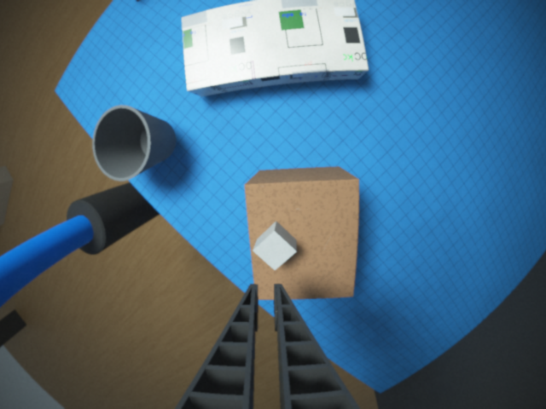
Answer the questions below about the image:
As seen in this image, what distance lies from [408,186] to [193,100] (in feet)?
0.913

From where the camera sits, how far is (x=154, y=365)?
1264mm

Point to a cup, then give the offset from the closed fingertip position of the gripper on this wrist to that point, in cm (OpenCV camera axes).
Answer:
[130, 141], offset (-16.9, -13.1, 12.5)

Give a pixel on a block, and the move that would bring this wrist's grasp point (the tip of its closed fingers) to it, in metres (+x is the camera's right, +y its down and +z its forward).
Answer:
(275, 245), offset (0.006, -0.024, 0.039)

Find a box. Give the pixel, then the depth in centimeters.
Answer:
(313, 227), 20.7 centimeters

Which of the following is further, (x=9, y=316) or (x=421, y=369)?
(x=9, y=316)

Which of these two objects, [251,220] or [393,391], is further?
[393,391]

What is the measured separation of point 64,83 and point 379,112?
0.458 metres

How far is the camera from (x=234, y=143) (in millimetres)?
290

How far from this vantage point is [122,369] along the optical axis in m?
1.331

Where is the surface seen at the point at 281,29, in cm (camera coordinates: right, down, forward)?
(1.1, -17.2, 21.3)

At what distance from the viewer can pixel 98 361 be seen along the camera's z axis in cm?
135.5

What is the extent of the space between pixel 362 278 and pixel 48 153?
58.57 inches

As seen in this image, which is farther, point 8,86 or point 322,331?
point 8,86

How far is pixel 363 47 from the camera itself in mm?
211

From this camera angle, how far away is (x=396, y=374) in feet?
1.203

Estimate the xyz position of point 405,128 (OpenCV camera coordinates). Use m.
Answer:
(0.157, -0.089, 0.268)

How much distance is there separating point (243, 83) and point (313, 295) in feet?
0.714

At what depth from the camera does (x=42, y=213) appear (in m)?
1.064

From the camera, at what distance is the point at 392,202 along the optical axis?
292 mm
